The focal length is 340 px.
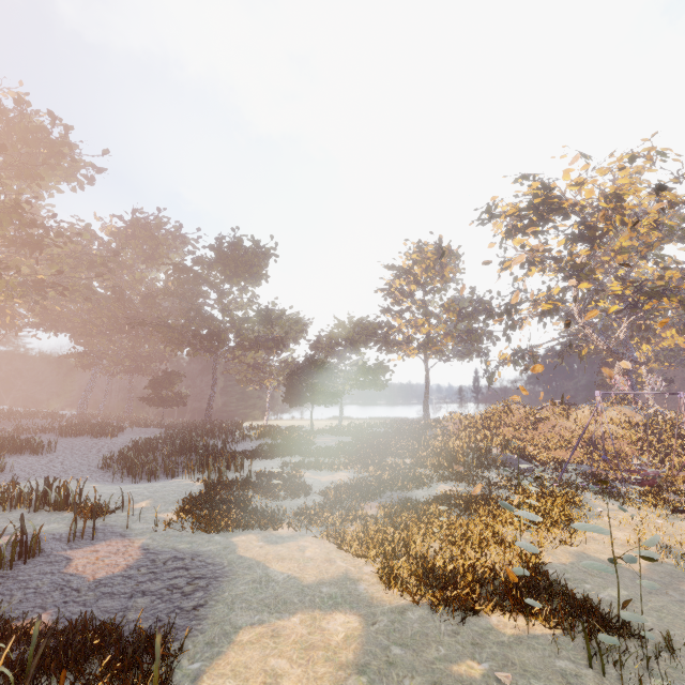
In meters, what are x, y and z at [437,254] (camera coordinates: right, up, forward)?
(16.27, 15.16, 58.81)

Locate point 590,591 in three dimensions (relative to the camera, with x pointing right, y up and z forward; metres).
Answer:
(6.13, -6.15, 8.47)

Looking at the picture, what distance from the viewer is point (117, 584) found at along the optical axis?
8.33 m

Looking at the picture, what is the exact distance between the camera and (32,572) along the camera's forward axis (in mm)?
8875

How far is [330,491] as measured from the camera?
52.5 ft

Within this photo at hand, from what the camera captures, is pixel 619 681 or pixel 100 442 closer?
pixel 619 681

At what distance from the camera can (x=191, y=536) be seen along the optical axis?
11.2 m

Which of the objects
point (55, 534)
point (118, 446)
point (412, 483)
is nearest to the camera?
point (55, 534)

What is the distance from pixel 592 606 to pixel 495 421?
34484 millimetres

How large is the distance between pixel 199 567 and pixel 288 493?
723cm

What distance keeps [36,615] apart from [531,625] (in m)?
10.3

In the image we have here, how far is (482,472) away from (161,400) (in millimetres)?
40926

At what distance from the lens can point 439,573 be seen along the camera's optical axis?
8.48 meters

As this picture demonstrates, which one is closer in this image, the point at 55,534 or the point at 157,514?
the point at 55,534

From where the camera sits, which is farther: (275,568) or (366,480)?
(366,480)

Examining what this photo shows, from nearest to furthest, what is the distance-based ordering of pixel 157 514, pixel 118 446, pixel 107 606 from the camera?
pixel 107 606, pixel 157 514, pixel 118 446

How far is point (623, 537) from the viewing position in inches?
470

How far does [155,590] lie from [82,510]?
22.3 feet

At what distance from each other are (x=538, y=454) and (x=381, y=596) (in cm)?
3013

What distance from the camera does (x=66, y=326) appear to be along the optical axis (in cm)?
5356

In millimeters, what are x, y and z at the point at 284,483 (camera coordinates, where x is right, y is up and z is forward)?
(-2975, -7179, 17469)

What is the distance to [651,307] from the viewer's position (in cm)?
3278

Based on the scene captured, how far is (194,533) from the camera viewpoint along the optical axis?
1146 cm
